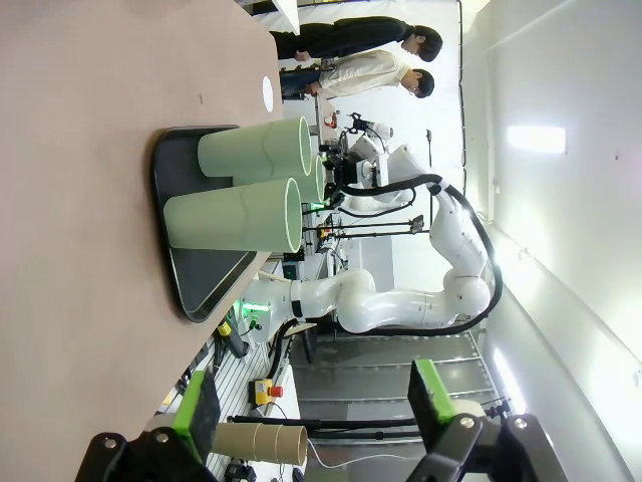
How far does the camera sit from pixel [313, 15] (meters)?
~2.950m

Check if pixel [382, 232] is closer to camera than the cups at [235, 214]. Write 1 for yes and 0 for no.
0

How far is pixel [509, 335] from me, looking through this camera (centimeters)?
~350.2cm

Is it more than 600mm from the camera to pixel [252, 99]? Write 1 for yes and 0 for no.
1

